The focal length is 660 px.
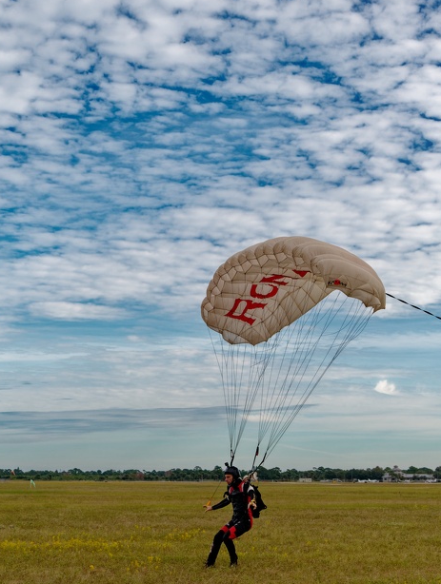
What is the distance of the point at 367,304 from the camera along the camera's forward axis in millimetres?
16209

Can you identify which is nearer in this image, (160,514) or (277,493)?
(160,514)

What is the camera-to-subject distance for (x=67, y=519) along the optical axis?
27.0 m

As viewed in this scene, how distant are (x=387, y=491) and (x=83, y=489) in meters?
30.0

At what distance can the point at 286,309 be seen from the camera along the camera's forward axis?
19.7 meters

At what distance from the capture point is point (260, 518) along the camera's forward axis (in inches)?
1081

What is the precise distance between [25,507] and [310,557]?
22435 mm

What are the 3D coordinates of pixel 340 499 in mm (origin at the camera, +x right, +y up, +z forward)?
(8121, -14078, 43970)

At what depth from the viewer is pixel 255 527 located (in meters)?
23.9

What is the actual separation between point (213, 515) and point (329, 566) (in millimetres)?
14787

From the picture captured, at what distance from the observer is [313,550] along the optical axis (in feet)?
59.4

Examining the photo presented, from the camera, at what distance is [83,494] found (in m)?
53.0

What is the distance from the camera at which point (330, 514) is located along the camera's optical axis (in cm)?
3038

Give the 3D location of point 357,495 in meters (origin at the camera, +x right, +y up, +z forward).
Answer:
(10.99, -16.29, 52.06)

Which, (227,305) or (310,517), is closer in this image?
(227,305)

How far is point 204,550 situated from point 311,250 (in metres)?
8.76

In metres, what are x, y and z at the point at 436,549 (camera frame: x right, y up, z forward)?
(6.28, -7.48, 18.80)

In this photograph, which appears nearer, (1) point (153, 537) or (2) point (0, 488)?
(1) point (153, 537)

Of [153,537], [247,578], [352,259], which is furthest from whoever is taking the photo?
[153,537]

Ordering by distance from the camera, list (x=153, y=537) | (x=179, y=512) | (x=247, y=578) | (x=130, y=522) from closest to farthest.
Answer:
1. (x=247, y=578)
2. (x=153, y=537)
3. (x=130, y=522)
4. (x=179, y=512)

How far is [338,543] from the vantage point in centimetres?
1940

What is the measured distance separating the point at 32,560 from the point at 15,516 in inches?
533

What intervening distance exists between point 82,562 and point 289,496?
34.1 m
